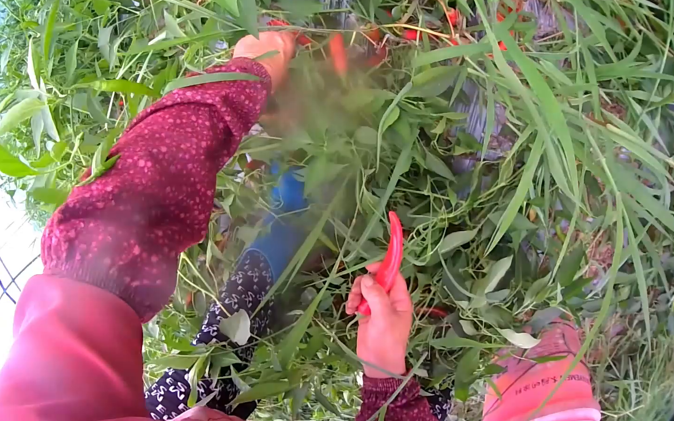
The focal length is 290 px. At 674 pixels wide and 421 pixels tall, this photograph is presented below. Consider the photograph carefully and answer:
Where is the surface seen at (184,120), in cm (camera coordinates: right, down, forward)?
(-13.4, -7.9, 22.2)

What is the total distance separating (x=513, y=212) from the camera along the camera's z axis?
0.24m

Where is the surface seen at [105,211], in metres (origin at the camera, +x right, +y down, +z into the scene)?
(-0.153, 0.004, 0.149)

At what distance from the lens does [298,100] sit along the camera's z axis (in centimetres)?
41.5

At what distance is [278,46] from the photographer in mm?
304

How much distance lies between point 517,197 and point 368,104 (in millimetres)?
199

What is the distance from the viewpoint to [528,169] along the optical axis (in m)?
0.23

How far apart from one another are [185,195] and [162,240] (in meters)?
0.06

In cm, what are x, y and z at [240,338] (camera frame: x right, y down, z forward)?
(-11.6, 16.4, 32.6)

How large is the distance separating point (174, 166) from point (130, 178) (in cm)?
4.8

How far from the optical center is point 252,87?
0.906 feet

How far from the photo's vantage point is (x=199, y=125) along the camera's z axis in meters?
0.23

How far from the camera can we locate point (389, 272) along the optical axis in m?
0.33

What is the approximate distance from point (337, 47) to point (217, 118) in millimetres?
190

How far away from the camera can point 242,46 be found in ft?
1.00

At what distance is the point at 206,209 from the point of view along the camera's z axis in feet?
0.80
